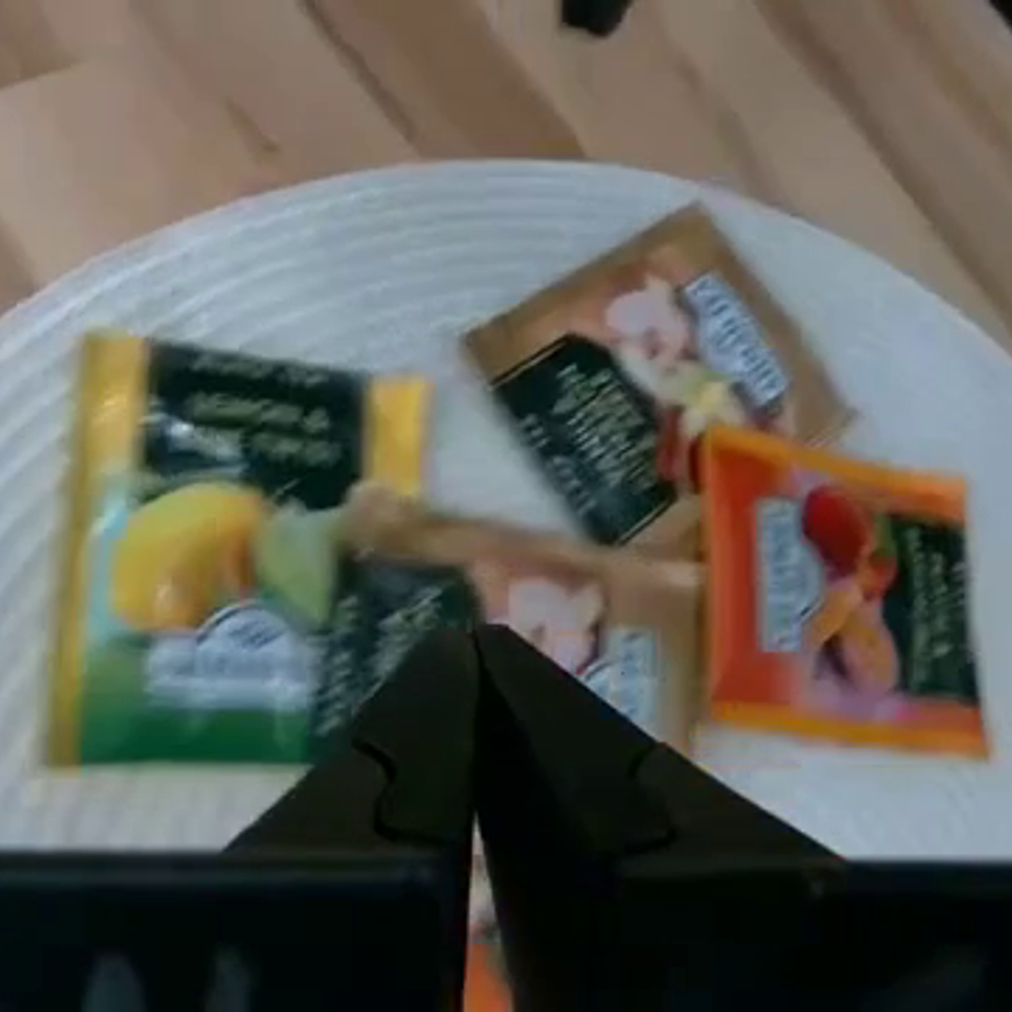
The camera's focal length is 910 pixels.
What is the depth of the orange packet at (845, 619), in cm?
20.6
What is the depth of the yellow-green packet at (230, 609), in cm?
16.8
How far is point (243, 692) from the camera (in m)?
0.158
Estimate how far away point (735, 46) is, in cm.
25.4
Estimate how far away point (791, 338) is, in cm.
21.6
